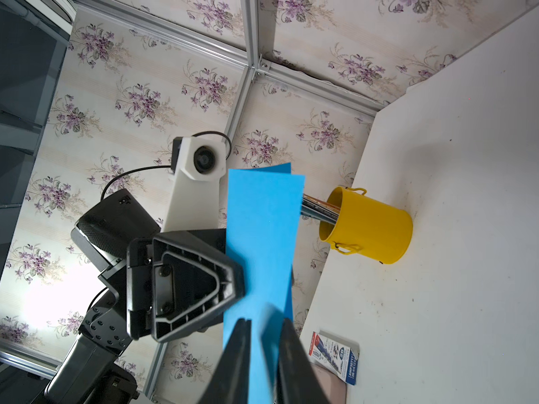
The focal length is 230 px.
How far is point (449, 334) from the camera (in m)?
0.24
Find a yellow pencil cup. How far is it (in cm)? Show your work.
Location: (372, 230)
Opposite edges: (338, 216), (410, 239)
Apparent size = sqrt((410 - 338)^2 + (239 - 216)^2) = 76 px
Actual size ≈ 11.6 cm
Depth = focal length * actual size / apparent size = 230 * 11.6 / 76 = 35.1 cm
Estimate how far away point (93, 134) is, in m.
0.70
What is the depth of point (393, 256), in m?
0.36
